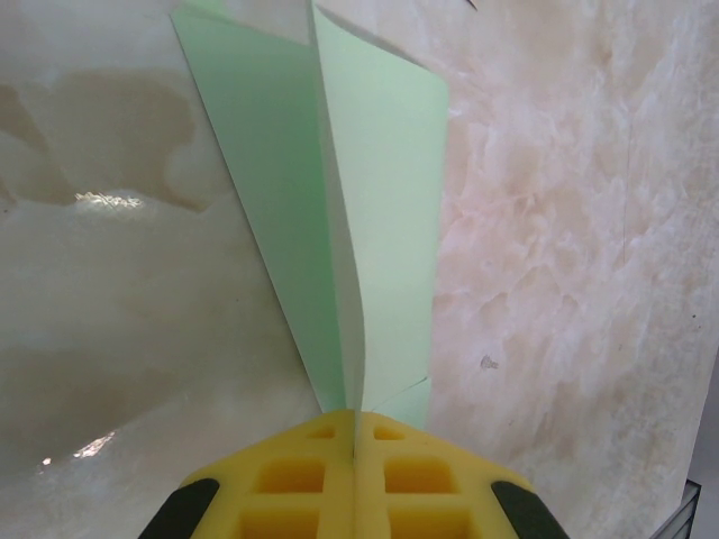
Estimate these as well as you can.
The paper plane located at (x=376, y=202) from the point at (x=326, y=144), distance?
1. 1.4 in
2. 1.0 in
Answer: 2
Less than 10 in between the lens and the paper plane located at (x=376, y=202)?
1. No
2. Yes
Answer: 2
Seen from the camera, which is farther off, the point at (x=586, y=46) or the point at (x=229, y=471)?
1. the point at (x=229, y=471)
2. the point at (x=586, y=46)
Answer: 2
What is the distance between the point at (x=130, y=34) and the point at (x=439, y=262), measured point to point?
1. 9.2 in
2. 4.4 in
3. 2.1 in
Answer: 2
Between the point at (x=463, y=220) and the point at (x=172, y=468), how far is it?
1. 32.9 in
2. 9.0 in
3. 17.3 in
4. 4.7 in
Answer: 4
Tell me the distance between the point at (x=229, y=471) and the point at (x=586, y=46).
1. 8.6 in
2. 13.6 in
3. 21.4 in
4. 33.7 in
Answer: 1
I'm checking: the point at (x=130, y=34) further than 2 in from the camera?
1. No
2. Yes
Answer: 2
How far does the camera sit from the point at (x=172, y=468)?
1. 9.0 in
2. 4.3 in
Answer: 2
